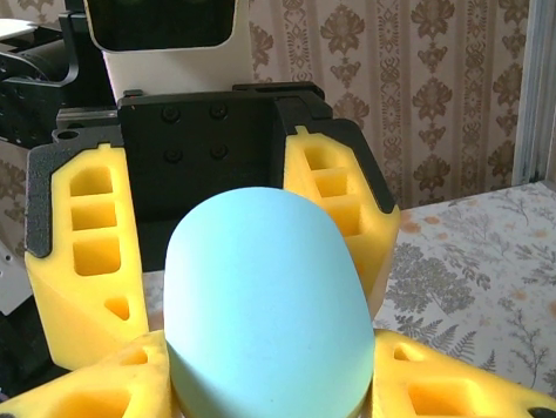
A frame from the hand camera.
Which lies at the greater depth: point (535,159) or point (313,270)?
Point (535,159)
Does point (380,207) or point (428,102) sit farther from the camera?
Point (428,102)
distance point (413,200) and point (52,21)
Give it in mm. No need to be exact.
658 millimetres
Is the separation between point (413,200) and the camera under 600 millimetres? (Y/N)
N
how far is it point (428,102) to point (313,270)
Give it in mm. No need to be exact.
737 millimetres
